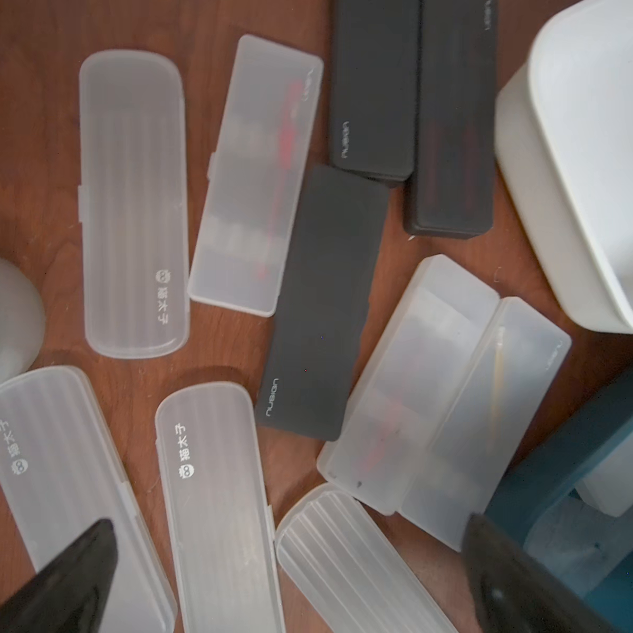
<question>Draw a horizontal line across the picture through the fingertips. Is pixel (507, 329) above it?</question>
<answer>yes</answer>
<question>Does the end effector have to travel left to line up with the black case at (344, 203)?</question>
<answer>no</answer>
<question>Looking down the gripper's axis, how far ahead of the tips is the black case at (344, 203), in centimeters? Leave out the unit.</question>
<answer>22.8</answer>
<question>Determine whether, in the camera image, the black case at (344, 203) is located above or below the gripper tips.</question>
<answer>above</answer>
